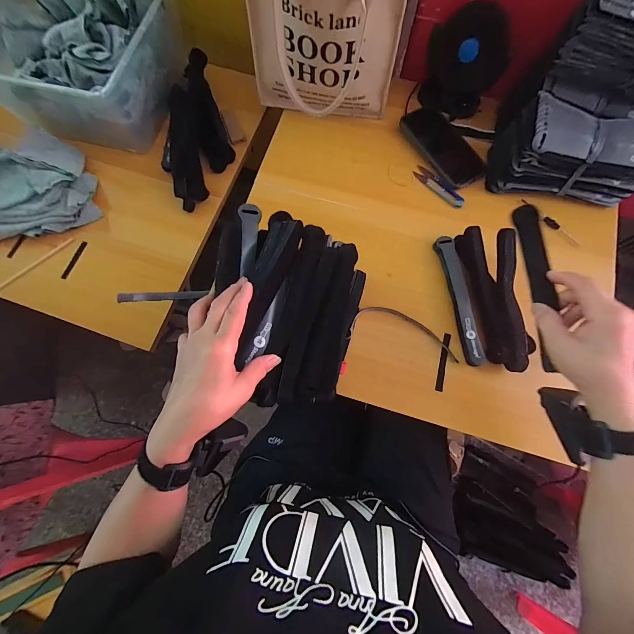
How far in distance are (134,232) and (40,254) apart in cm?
15.8

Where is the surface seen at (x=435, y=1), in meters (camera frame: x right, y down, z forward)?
(0.187, -0.497, 0.478)

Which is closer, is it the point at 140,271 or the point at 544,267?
the point at 544,267

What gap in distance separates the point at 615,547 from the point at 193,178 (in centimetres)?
72.4

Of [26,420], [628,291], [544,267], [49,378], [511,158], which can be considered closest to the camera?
[544,267]

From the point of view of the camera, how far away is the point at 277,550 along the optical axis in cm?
25.3

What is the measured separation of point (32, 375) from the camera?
750mm

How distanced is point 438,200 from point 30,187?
2.305 feet

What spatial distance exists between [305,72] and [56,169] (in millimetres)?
447

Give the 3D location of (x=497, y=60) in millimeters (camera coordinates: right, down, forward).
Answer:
(288, -409, 484)

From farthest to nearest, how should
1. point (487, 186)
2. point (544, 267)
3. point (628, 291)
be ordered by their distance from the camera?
point (628, 291) > point (487, 186) > point (544, 267)

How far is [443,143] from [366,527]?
0.67 meters

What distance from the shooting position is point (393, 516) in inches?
12.72

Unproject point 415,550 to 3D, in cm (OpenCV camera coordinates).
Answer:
(8.7, 20.7, 26.8)

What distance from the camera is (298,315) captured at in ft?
1.19

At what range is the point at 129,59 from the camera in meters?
0.48

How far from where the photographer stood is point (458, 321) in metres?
0.45

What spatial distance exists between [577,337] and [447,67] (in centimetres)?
47.8

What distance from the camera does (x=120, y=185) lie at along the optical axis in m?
0.60

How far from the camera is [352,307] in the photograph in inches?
17.06

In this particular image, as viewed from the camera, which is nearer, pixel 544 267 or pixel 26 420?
pixel 544 267

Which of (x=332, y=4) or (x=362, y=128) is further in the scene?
(x=362, y=128)

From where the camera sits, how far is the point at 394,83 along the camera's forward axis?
57.3 cm
